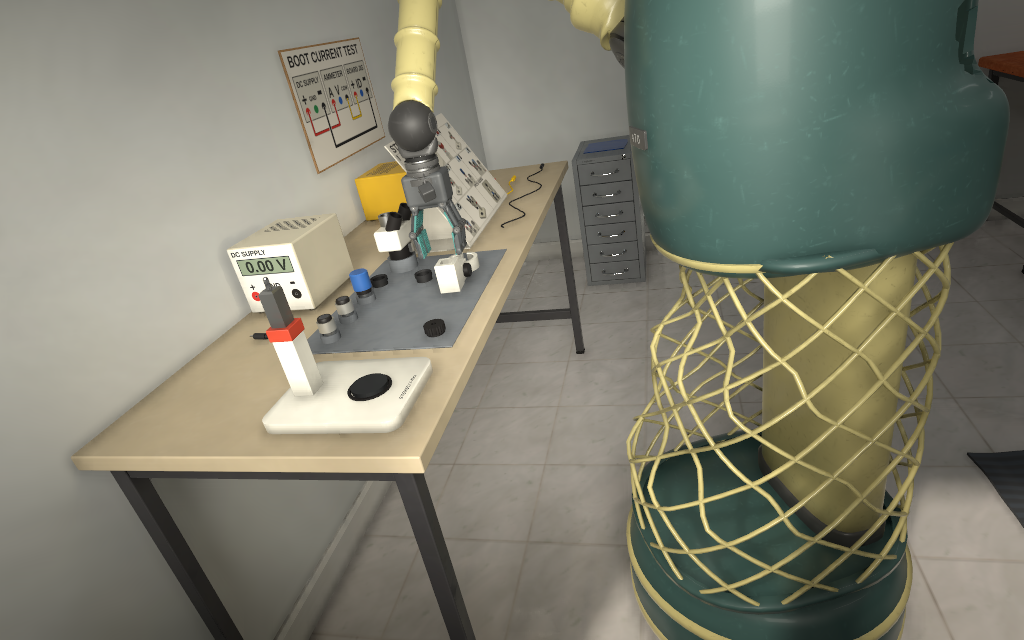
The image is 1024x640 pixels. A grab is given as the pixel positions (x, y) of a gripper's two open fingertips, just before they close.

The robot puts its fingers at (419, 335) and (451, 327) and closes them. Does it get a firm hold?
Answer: Yes

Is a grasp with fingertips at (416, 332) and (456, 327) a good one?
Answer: Yes

